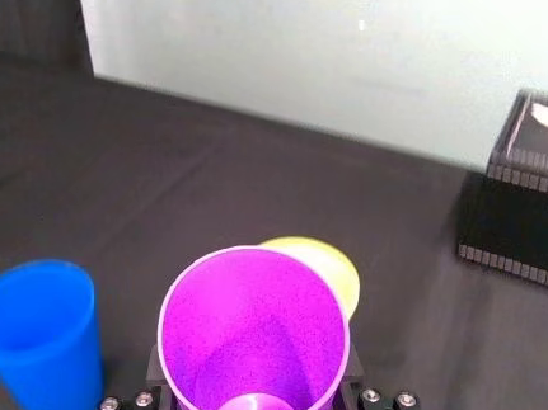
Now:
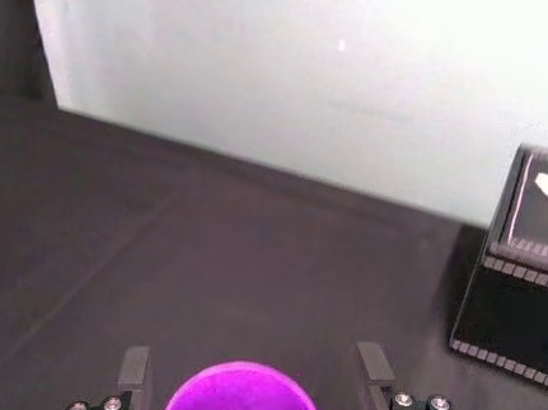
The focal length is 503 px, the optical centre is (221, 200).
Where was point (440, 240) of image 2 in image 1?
[450, 182]
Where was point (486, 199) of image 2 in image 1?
hidden
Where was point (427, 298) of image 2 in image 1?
[439, 223]
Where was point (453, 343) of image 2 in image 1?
[461, 251]
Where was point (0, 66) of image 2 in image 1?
[44, 47]
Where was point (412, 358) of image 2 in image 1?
[426, 265]
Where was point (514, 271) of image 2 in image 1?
[512, 178]
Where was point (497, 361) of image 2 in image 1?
[501, 264]
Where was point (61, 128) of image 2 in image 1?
[110, 94]
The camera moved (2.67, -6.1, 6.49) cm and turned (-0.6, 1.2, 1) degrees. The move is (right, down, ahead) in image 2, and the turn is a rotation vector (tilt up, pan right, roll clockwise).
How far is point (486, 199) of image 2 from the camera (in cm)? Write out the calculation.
Match in image 1: hidden, so can't triangulate
Estimated depth ≈ 69.1 cm
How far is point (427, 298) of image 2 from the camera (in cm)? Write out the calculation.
Match in image 1: (439, 223)
Lens distortion: small
Without the rotation = (439, 223) rotated by (0.6, -1.2, -1) degrees = (427, 214)
Disparity in y = 214 − 298 = -84 px
Pixels from centre = 214 − 200 = 14 px
Depth = (focal length × move down − pixels from centre × move ahead) ÷ disparity = (503 × (-6.1) − 14 × 6.49) ÷ (-84) = (-3068.3 − 90.86) ÷ (-84) = -3159.16 ÷ (-84) = 37.6 cm
